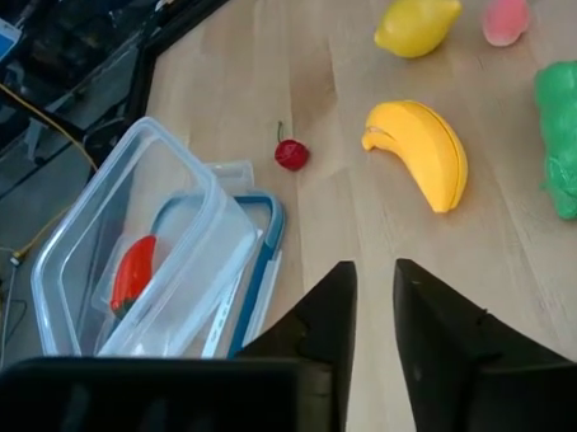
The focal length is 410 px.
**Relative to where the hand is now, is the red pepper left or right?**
Left

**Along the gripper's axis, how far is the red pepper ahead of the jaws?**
20.8 cm

